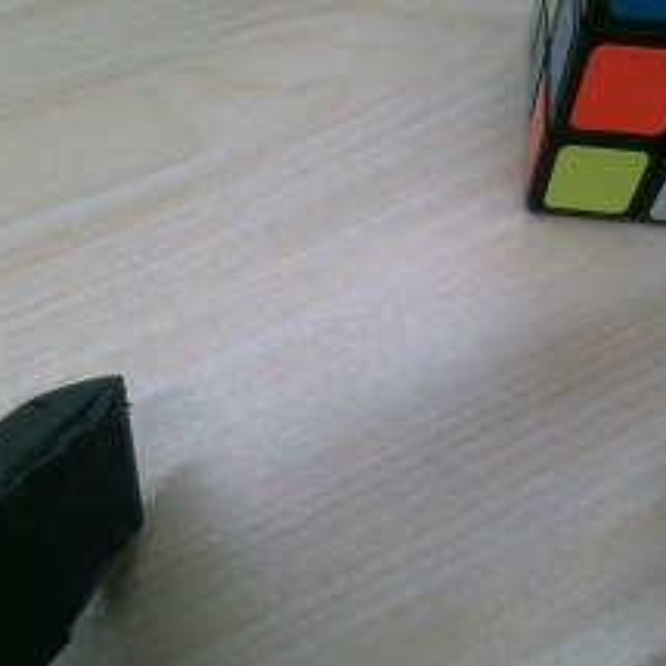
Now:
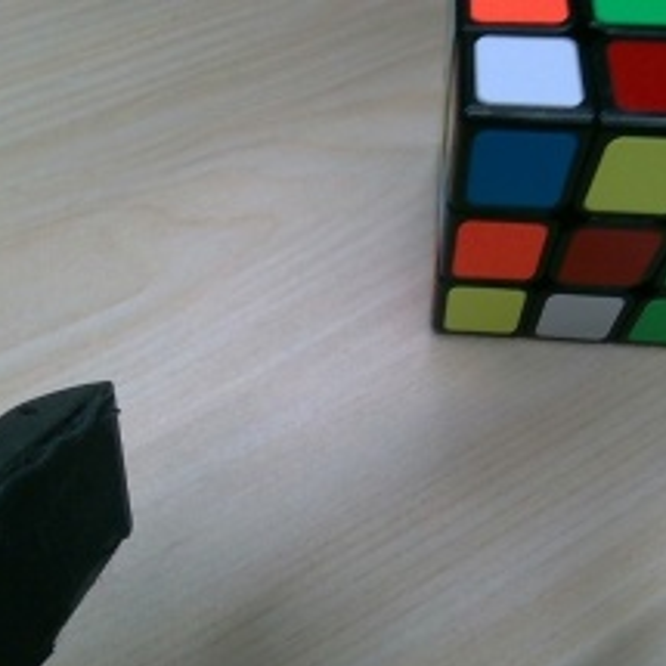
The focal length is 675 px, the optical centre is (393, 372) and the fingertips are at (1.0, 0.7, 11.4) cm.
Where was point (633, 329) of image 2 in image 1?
out of view
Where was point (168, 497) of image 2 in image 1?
[222, 376]
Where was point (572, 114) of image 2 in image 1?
out of view
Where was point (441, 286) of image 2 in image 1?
[548, 147]
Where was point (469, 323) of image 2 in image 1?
[573, 199]
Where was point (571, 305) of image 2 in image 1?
out of view
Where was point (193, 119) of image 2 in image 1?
out of view
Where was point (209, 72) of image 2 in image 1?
out of view
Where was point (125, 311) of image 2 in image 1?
[175, 176]
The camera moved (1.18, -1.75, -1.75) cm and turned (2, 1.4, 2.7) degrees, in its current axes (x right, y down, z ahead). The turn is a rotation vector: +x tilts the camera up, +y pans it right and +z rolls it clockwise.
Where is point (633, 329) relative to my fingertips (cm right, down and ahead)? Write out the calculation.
Match in image 1: out of view, so can't triangulate
Depth ≈ 13.3 cm
Right of the camera = (x - centre x) × depth / focal length = (633 - 393) × 13.3 / 675 = 4.7 cm
Down from the camera = (y - centre y) × depth / focal length = (329 - 372) × 13.3 / 675 = -0.8 cm
From the fingertips = (right, down, depth) - fingertips = (4.7, -0.8, 13.3) - (1.0, 0.7, 11.4) = (3.7, -1.5, 1.9) cm
Is that point where the fingertips would close? no
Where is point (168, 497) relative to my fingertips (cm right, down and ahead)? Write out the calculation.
Match in image 1: (222, 376)
Lens distortion: small
With the camera's turn undone = (222, 376) rotated by (-2, -1.4, -2.7) degrees = (205, 408)
Shift in y = 408 - 497 = -89 px
Pixels from centre = 408 - 372 = 36 px
Depth = (focal length × move down - pixels from centre × move ahead) / shift = (675 × (-1.75) - 36 × (-1.75)) / (-89) = (-1181.25 - (-63)) / (-89) = -1118.25 / (-89) = 12.6 cm
Right of the camera = (x - centre x) × depth / focal length = (168 - 393) × 12.6 / 675 = -4.2 cm
Down from the camera = (y - centre y) × depth / focal length = (497 - 372) × 12.6 / 675 = 2.3 cm
From the fingertips = (right, down, depth) - fingertips = (-4.2, 2.3, 12.6) - (1.0, 0.7, 11.4) = (-5.2, 1.6, 1.2) cm
Is that point where the fingertips would close? no
